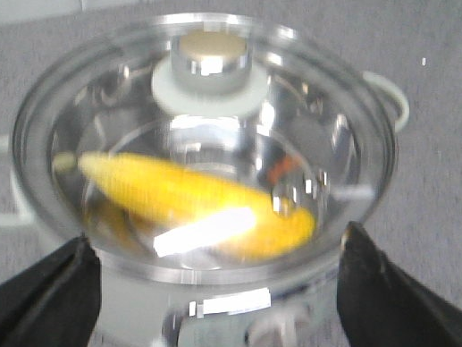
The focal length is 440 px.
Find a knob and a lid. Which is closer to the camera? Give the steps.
Knob: at (211, 63), depth ≈ 23.1 cm
Lid: at (214, 148), depth ≈ 38.4 cm
Depths: 23.1 < 38.4
Closer: knob
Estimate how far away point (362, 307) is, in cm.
10.3
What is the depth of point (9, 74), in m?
0.509
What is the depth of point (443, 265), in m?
0.379
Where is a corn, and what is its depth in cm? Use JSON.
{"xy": [172, 195], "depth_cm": 29.5}
